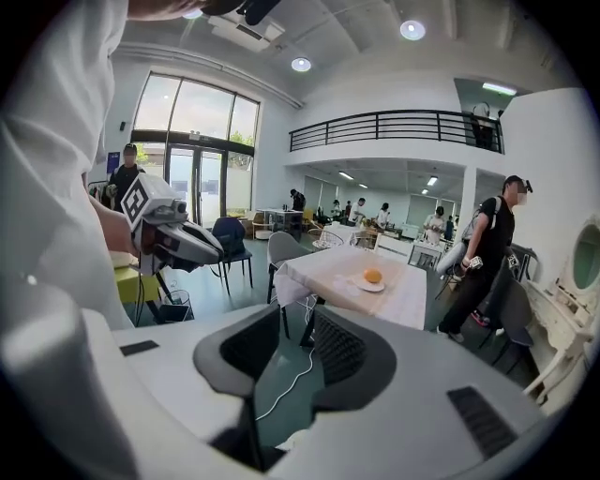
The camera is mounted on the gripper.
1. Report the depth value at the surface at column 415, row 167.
3.01 m
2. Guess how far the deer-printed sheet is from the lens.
not in view
